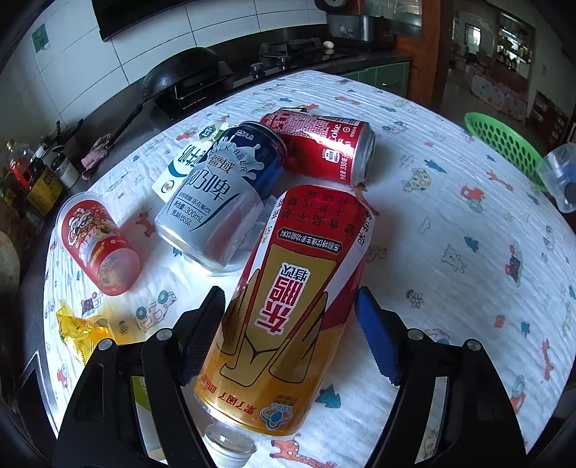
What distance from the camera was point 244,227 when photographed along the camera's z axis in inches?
6.16

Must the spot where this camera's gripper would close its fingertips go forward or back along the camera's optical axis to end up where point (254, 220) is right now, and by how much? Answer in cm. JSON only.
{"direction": "forward", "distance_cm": 3.5}

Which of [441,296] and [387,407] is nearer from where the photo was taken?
[387,407]

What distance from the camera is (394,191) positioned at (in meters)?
0.21

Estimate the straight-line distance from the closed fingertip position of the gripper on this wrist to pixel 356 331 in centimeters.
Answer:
6.0

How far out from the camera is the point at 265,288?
10.3 cm

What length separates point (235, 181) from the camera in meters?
0.14

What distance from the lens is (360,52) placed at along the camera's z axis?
0.69 metres

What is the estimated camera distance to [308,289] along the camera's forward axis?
0.328ft

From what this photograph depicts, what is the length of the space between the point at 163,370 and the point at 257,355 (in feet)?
0.14

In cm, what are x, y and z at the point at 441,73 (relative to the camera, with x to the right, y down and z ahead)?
(81.5, -85.8, 74.7)

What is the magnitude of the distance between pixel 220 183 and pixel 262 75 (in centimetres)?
61.4

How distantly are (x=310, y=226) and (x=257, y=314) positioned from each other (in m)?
0.05

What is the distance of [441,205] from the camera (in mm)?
190

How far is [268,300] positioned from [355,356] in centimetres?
8.3

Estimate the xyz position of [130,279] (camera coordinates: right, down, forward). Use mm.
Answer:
(-165, 49, 182)

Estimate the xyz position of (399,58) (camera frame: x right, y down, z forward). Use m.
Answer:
(0.498, -0.793, 0.689)

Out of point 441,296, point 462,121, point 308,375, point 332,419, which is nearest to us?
point 308,375

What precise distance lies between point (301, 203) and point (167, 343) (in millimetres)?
99

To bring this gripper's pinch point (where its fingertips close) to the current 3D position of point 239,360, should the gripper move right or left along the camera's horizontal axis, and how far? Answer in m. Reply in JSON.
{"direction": "left", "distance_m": 0.022}

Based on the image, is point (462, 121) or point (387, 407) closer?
point (387, 407)

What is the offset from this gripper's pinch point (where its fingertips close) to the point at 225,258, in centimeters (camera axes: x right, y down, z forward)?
(-4.5, -1.7, 1.9)

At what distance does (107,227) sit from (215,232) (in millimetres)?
142

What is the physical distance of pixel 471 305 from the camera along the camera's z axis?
13.1 centimetres

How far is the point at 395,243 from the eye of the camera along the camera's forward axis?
0.17 meters

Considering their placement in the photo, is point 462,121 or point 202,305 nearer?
point 202,305

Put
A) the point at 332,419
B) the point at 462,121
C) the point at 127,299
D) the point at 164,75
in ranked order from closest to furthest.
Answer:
1. the point at 332,419
2. the point at 127,299
3. the point at 164,75
4. the point at 462,121
